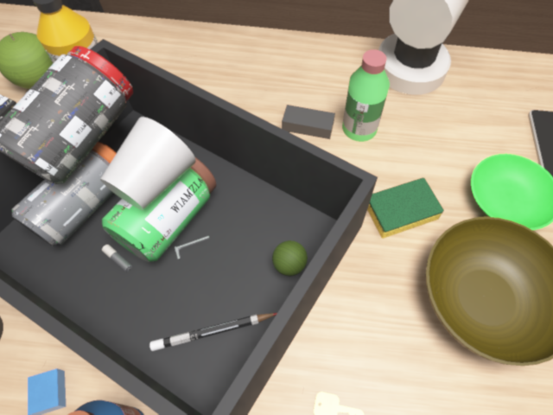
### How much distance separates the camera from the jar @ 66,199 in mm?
Approx. 517 mm

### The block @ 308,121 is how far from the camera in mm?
Approx. 617 mm

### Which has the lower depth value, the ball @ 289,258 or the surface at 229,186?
The ball @ 289,258

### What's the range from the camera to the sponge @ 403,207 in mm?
Approx. 538 mm

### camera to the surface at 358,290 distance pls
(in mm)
Approx. 513 mm

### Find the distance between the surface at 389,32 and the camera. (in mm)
Approx. 2009 mm

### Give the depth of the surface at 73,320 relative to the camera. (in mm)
Approx. 506 mm

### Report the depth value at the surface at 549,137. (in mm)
Approx. 608 mm

